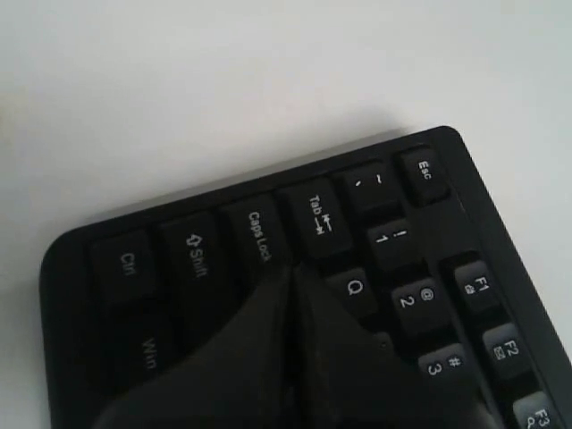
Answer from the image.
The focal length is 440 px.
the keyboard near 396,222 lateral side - right
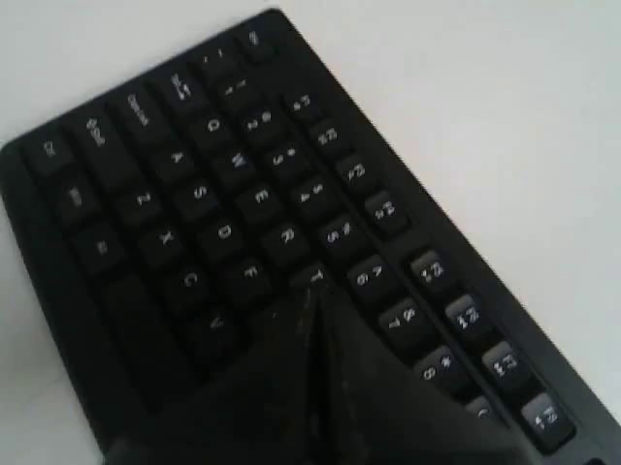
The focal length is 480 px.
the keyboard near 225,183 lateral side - left
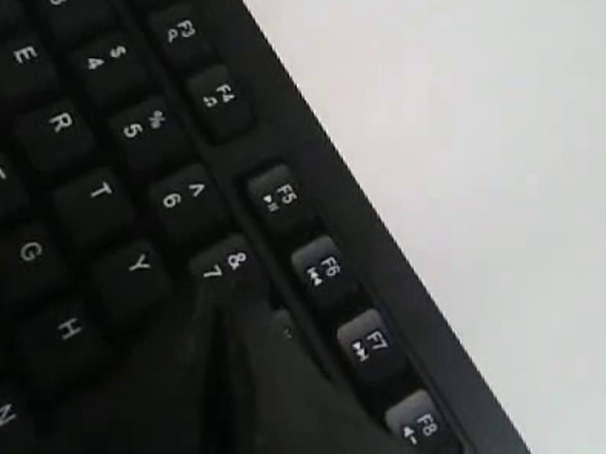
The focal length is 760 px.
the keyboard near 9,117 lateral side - left
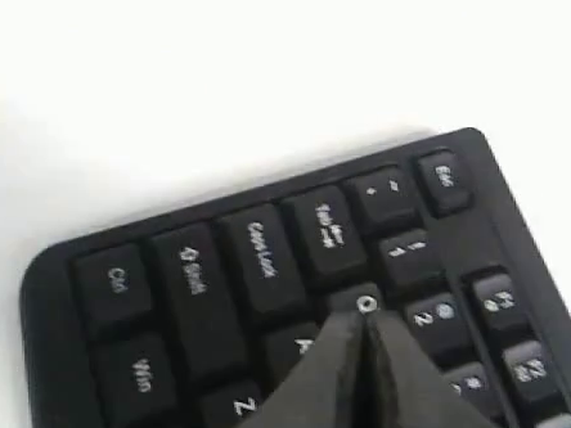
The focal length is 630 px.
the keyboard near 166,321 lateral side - left
